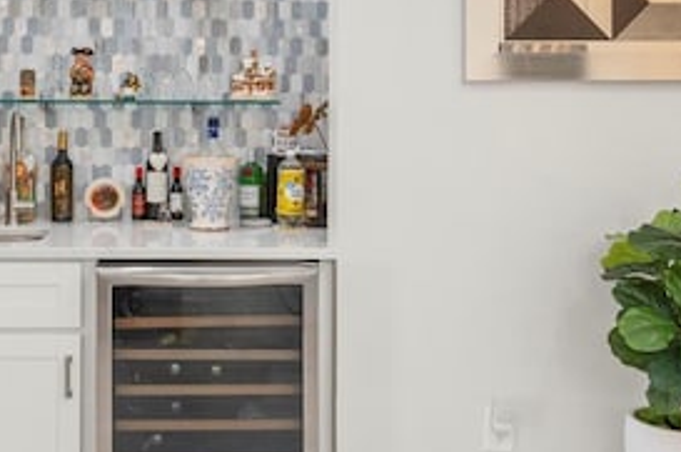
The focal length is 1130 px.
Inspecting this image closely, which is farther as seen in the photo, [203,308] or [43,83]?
[43,83]

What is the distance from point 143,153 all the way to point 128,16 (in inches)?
17.2

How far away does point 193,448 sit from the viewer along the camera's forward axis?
289cm

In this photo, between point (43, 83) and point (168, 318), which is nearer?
point (168, 318)

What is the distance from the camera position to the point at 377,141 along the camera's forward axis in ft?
9.57

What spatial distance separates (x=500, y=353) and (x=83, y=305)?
1066 mm

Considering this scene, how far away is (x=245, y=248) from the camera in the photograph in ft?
9.42

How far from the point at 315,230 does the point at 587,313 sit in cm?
75

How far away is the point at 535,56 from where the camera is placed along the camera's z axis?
9.62 ft

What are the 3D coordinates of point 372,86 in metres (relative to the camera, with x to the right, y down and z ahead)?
(0.08, -0.36, 2.90)

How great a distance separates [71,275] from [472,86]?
113 centimetres

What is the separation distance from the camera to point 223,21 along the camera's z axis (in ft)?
11.6

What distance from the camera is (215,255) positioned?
2.85m

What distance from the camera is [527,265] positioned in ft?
9.85

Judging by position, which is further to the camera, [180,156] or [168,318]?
[180,156]

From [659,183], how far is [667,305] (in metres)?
0.41

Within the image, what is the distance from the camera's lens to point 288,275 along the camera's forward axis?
2.86m

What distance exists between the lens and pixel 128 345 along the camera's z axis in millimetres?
2839

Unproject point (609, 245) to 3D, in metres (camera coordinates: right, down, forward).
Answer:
(0.67, 0.04, 3.02)

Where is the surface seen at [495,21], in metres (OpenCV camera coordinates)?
(0.39, -0.52, 2.91)

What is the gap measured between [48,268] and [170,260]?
0.32 m
